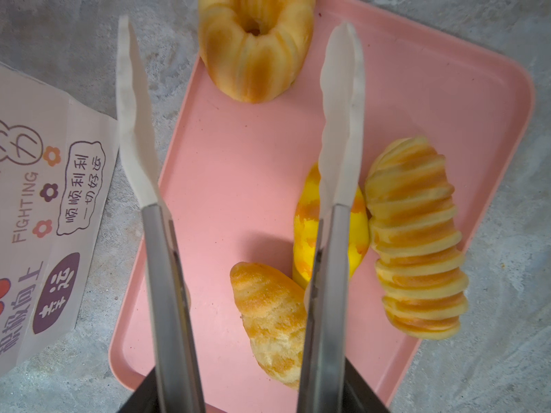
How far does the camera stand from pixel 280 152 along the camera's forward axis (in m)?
0.216

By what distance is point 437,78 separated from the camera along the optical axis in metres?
0.218

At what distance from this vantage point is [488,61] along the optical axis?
8.49 inches

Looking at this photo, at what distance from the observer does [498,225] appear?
229 millimetres

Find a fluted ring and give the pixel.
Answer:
(255,50)

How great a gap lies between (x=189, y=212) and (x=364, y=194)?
15.5cm

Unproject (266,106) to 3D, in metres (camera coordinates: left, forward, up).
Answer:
(0.010, 0.214, 0.083)

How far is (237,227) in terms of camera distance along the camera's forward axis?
217mm

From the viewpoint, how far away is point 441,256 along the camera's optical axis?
176 millimetres

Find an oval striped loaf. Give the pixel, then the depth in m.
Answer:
[269, 314], 0.172 m

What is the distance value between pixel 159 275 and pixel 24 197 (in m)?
0.143

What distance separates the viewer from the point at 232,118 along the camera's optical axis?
0.213 metres

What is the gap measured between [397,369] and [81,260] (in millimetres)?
314

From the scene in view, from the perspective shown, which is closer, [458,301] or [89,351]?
[458,301]

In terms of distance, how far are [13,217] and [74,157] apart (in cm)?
5.5

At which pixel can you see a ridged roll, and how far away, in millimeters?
[416,243], 174 millimeters

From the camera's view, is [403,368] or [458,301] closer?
[458,301]

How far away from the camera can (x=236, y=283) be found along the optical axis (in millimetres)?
182

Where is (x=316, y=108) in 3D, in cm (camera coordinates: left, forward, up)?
(-3.4, 21.5, 7.9)

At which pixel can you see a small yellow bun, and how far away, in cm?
(309,229), 18.7 cm

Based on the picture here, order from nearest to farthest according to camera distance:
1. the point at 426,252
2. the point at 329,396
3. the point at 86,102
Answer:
the point at 329,396, the point at 426,252, the point at 86,102
